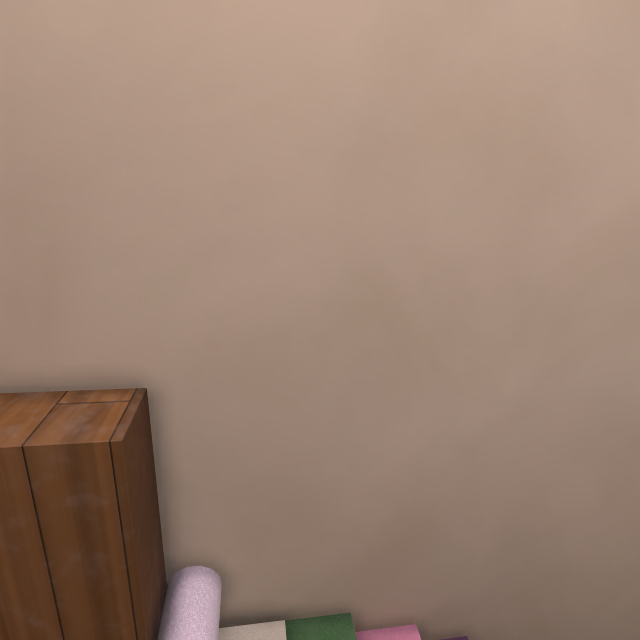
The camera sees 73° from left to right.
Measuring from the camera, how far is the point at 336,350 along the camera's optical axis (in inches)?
27.60

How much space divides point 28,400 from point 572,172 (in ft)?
2.898

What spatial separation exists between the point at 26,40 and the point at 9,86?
57mm

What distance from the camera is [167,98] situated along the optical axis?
1.804 feet

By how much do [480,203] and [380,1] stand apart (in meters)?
0.304

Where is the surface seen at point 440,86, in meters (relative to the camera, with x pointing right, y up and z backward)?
(0.167, 0.323, -0.596)

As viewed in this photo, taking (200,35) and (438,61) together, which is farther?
(438,61)

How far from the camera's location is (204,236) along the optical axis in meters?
0.612

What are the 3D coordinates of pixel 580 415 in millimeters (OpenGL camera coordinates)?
(499, -183, -825)

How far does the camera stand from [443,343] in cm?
72.8

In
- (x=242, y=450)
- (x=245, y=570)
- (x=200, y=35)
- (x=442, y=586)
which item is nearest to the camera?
(x=200, y=35)

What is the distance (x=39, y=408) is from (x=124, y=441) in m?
0.156

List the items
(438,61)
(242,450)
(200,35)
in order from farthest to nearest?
(242,450) > (438,61) > (200,35)

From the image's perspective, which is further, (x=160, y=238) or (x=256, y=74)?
(x=160, y=238)

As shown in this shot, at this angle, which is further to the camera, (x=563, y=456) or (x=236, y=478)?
(x=563, y=456)

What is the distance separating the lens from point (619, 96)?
2.095 feet

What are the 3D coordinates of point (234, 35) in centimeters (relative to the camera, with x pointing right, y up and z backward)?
(-10.7, 35.6, -53.9)

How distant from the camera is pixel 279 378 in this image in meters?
0.702

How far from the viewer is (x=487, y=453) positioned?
820 mm

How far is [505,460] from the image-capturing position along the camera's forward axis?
2.731ft

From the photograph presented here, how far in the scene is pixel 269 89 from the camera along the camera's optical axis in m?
0.565

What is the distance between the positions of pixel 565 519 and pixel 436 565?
11.47 inches

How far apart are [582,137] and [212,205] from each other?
561 mm
